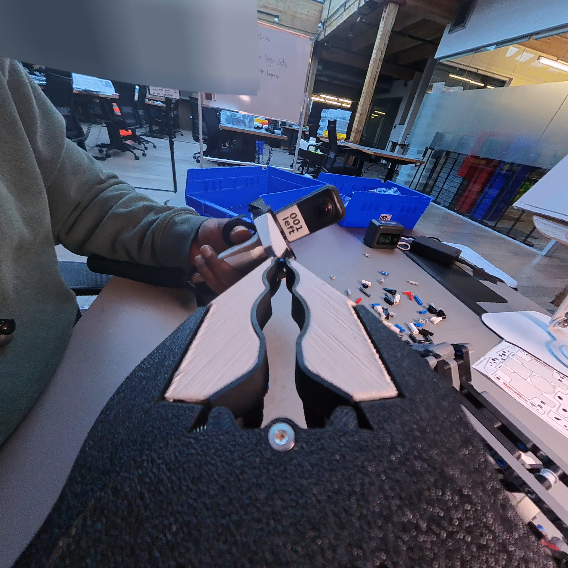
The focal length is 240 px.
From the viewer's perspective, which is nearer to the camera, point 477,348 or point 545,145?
point 477,348

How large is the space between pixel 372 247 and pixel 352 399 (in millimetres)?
560

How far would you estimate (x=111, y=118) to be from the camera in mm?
3500

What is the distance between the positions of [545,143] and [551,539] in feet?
16.127

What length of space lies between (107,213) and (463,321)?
0.553 m

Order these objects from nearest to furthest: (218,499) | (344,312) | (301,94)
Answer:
(218,499) < (344,312) < (301,94)

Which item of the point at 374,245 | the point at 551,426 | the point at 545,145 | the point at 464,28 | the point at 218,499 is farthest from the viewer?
the point at 464,28

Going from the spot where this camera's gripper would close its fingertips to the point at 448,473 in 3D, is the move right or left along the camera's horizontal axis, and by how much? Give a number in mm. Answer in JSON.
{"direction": "right", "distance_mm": 34}

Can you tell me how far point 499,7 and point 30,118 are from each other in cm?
613.2

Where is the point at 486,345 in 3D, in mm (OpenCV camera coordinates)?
(292, 89, 343)

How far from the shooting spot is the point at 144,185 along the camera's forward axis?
9.480 ft

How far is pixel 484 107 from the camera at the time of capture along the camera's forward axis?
3.890m

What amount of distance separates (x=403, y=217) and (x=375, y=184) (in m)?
0.204

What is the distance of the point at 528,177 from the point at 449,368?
511.0 centimetres

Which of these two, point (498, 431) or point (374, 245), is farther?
point (374, 245)

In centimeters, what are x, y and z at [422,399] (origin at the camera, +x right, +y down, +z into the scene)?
(3.7, 3.1, 6.3)

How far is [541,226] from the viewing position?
0.351 metres

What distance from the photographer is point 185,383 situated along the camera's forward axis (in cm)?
6.7

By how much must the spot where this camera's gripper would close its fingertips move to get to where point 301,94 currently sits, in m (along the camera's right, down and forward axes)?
(0.155, -1.712, 2.021)

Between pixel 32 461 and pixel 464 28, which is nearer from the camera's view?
pixel 32 461

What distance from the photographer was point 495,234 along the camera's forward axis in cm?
363.1

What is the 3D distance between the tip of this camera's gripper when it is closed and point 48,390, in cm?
23.5

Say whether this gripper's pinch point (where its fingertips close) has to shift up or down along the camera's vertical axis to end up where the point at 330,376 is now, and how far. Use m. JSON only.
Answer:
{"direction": "down", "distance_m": 0.041}

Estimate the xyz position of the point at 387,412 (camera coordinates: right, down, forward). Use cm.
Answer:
(2.6, 3.3, 6.0)

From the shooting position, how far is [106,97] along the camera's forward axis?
3.369 m

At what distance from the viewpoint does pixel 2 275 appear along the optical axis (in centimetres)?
19.4

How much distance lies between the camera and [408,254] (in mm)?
578
